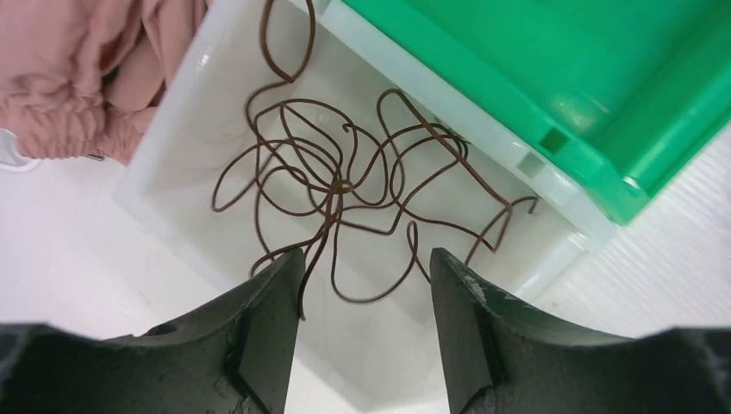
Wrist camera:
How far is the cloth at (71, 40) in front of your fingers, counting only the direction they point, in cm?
7.9 cm
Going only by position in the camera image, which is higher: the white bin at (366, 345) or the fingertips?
the fingertips
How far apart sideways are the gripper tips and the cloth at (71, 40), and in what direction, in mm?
128 mm to the left
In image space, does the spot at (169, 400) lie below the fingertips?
yes
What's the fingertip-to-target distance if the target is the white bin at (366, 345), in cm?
5.2 cm
